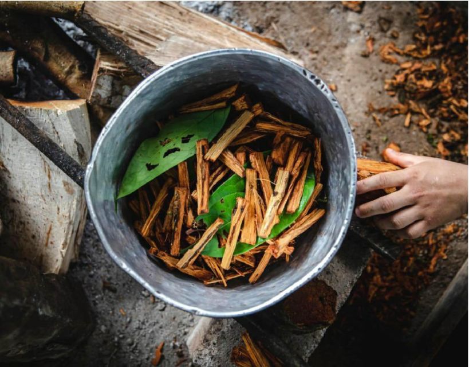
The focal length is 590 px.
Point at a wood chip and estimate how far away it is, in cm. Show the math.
Pixel: (203, 177)
Opposite edges: (202, 139), (203, 213)
Size in pixels = √((203 - 202)² + (213 - 139)²) = 74 px
Physical size ≈ 9.3 cm
Distance = focal length × physical size / size in pixels = 590 × 9.3 / 74 = 74.1 cm
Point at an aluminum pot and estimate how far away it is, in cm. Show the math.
Pixel: (188, 90)
Opposite edges: (112, 257), (330, 92)
Size in pixels = √((330 - 112)² + (257 - 92)²) = 273 px
Physical size ≈ 31.8 cm
Distance = focal length × physical size / size in pixels = 590 × 31.8 / 273 = 68.7 cm
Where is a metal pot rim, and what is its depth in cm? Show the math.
Pixel: (291, 287)
Opposite edges: (126, 270), (332, 96)
Size in pixels = √((332 - 126)² + (270 - 96)²) = 270 px
Physical size ≈ 29.0 cm
Distance = focal length × physical size / size in pixels = 590 × 29.0 / 270 = 63.4 cm
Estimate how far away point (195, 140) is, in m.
0.734
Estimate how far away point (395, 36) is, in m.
1.030
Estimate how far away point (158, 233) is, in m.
0.756
